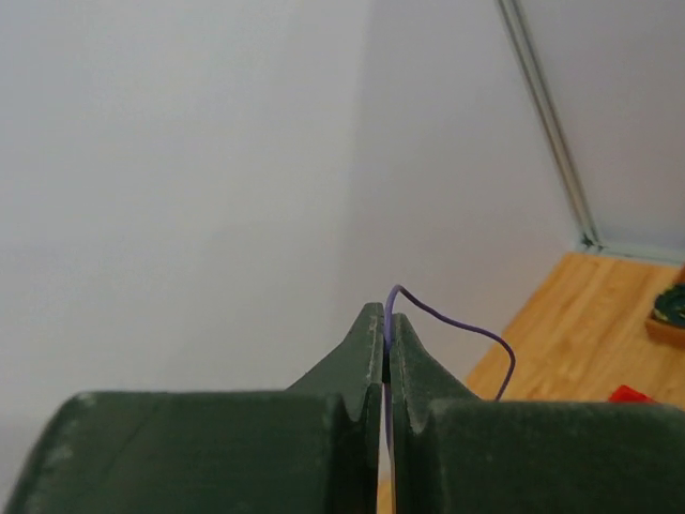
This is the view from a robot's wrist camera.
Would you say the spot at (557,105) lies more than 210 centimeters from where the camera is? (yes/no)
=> No
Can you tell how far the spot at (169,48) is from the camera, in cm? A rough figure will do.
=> I'd say 57 centimeters.
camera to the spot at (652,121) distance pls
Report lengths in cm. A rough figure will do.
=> The camera is 76 centimeters from the spot at (652,121).
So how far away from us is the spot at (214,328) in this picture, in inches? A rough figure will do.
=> About 26 inches.
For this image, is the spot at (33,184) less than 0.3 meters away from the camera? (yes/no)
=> No
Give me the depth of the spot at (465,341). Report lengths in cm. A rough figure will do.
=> Somewhere near 89 centimeters.
